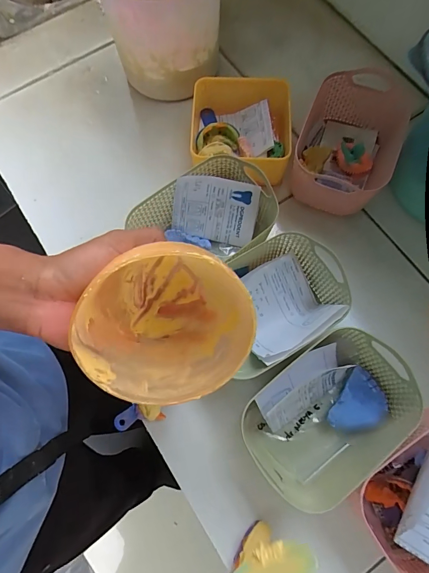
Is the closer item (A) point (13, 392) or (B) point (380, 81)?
(A) point (13, 392)

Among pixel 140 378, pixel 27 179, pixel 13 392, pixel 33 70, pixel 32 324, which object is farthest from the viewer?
pixel 27 179

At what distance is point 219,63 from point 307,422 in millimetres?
561

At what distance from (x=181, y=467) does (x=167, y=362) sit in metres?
0.177

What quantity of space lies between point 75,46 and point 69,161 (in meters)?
0.187

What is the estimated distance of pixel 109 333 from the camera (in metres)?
0.275

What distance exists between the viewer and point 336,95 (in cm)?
48.5

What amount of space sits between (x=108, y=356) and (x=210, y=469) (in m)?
0.209

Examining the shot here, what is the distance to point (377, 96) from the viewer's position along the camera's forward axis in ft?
1.539

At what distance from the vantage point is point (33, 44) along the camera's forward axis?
586 mm

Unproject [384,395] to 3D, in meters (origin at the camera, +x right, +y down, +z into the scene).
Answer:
(0.186, 0.119, 0.386)

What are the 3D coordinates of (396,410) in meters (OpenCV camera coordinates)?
(0.191, 0.131, 0.370)

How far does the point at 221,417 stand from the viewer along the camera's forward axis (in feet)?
1.339

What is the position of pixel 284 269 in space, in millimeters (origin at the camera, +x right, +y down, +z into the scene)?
(86, -21, 427)

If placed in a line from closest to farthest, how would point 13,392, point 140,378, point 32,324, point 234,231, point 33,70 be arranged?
point 32,324 → point 140,378 → point 13,392 → point 234,231 → point 33,70

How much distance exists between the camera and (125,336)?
11.25 inches

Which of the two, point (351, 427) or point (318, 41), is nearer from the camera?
point (351, 427)

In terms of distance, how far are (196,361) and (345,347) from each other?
0.201 metres

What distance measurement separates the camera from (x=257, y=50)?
581 millimetres

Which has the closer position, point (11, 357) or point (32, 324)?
point (32, 324)

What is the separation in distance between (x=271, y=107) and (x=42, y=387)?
0.502 meters

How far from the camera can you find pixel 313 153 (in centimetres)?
48.9

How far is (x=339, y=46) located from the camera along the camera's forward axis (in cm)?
57.8
